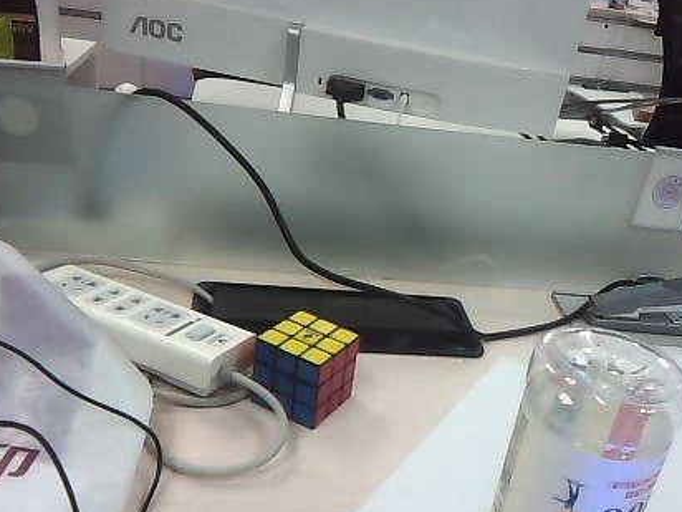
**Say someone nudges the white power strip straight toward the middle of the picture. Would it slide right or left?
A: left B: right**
B

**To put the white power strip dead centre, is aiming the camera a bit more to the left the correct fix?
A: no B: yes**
B

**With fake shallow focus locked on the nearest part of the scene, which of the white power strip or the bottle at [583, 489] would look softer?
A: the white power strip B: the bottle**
A

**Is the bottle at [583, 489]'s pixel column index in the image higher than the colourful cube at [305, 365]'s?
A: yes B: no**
A

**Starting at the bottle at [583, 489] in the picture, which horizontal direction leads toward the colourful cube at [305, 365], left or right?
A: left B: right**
A

